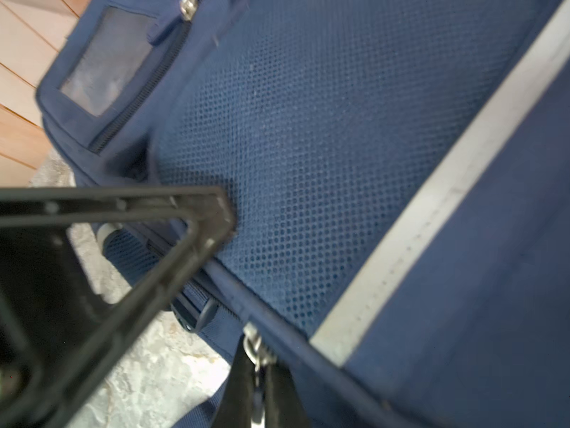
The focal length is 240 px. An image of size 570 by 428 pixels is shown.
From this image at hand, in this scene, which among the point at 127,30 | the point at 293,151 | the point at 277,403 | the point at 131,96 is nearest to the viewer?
the point at 277,403

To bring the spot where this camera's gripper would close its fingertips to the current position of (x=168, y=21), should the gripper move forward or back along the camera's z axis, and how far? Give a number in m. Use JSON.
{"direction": "forward", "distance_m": 0.039}

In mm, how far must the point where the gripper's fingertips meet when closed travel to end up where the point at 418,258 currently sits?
66

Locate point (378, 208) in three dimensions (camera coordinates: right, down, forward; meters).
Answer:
(0.027, -0.001, 0.073)

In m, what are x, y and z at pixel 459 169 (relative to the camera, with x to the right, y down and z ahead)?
(0.047, -0.011, 0.071)

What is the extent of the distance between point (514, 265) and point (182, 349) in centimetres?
20.7

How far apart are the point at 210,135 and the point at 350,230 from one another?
64mm

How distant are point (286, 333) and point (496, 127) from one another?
83 millimetres

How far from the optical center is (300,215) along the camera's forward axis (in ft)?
0.263

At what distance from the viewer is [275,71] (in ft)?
0.316

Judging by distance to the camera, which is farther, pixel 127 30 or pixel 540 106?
pixel 127 30

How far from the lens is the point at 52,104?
14.4cm

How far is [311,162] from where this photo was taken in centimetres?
8.3

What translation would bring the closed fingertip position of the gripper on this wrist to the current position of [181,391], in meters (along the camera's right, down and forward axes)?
(-0.068, 0.080, 0.085)

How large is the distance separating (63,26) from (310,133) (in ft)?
1.721

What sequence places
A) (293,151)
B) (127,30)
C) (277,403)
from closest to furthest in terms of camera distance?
(277,403) < (293,151) < (127,30)

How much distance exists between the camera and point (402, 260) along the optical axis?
7.0 centimetres

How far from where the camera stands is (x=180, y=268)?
75 millimetres

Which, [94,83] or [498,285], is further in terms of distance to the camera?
[94,83]

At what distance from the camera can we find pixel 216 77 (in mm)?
102

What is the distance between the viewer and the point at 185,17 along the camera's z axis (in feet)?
0.423

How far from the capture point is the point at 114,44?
0.499 feet

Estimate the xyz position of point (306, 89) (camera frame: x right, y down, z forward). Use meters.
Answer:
(0.007, -0.044, 0.091)

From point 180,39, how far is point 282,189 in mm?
112

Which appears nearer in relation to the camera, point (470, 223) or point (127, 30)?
point (470, 223)

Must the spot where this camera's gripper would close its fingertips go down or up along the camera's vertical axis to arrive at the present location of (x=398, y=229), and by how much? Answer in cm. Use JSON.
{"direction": "up", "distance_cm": 4.5}
